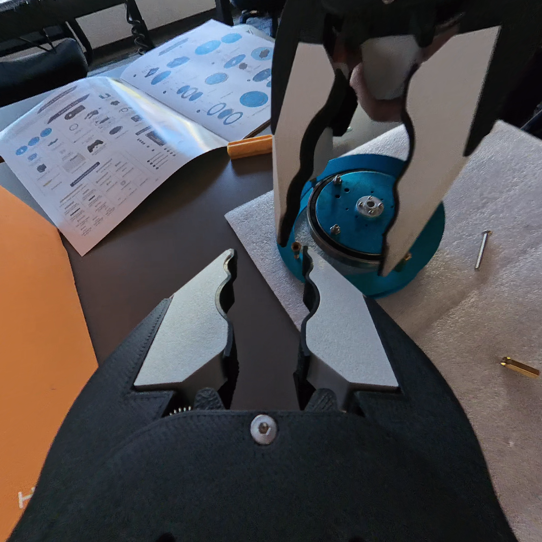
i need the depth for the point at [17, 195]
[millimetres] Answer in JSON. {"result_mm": 269}
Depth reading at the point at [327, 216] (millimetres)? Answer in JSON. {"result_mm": 176}
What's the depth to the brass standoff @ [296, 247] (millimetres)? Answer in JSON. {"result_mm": 179}
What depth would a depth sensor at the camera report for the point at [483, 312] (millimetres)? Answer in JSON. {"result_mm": 155}
